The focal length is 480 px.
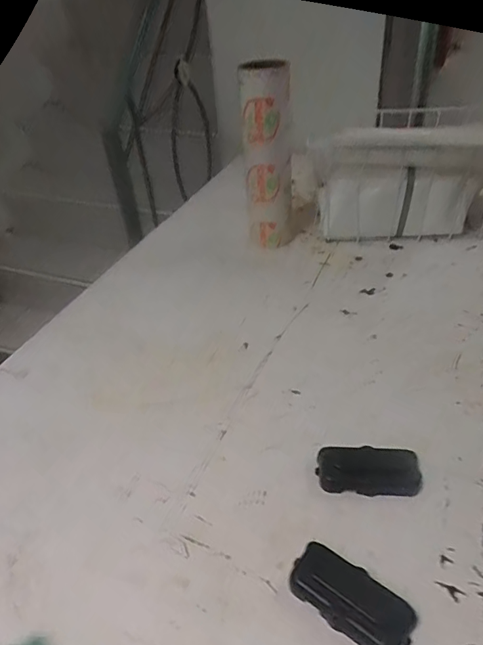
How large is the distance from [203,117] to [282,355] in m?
0.911

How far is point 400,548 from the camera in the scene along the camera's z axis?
0.463 m

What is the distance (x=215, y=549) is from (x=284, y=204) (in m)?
0.610

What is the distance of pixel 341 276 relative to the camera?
32.91 inches

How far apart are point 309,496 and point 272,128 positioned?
0.577 metres

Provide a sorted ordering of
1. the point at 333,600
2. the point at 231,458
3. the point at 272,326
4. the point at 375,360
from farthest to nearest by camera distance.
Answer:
the point at 272,326
the point at 375,360
the point at 231,458
the point at 333,600

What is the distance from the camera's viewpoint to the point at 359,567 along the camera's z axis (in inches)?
17.46

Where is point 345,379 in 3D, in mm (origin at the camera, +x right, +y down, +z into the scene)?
(141, 77, 650)

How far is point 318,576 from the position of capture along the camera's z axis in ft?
1.402

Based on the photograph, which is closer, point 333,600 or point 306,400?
point 333,600

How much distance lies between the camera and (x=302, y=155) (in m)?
0.959

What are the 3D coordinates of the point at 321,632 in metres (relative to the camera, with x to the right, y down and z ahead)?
(0.069, 0.267, 0.412)

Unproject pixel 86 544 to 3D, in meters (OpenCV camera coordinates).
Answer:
(-0.159, 0.228, 0.491)

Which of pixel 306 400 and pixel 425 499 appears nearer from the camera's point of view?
pixel 425 499

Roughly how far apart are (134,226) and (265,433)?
732mm

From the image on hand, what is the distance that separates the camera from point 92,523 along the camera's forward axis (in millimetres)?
512

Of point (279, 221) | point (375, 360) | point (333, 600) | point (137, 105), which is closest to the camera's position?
point (333, 600)

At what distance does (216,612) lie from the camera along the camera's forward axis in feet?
1.413

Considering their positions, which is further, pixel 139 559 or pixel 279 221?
pixel 279 221

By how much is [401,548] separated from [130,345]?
1.525ft

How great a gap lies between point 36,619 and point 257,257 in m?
0.629

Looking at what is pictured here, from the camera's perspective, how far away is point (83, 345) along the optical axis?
0.752m

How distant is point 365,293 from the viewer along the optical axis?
796 mm
